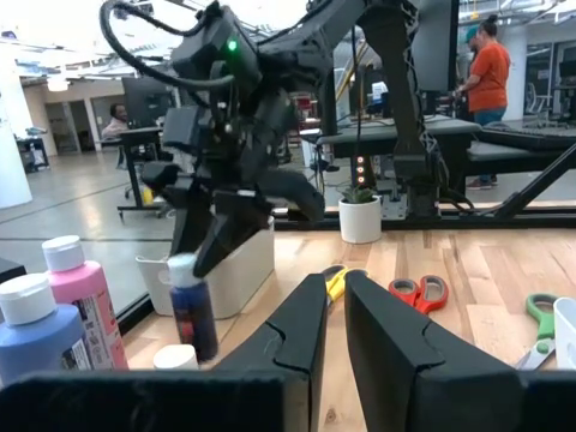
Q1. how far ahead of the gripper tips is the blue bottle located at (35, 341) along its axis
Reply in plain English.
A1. Along where the gripper points, the separation between its tips and the blue bottle located at (35, 341) is 3.5 inches.

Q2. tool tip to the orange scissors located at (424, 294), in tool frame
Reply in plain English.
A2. For the tool tip to get to the orange scissors located at (424, 294), move it 5.6 inches right, 7.8 inches down and 12.9 inches forward.

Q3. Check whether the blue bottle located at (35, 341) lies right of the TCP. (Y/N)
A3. N.

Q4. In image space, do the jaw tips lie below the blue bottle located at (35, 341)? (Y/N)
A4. N.

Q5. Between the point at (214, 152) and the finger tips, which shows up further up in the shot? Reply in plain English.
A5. The point at (214, 152) is further up in the shot.

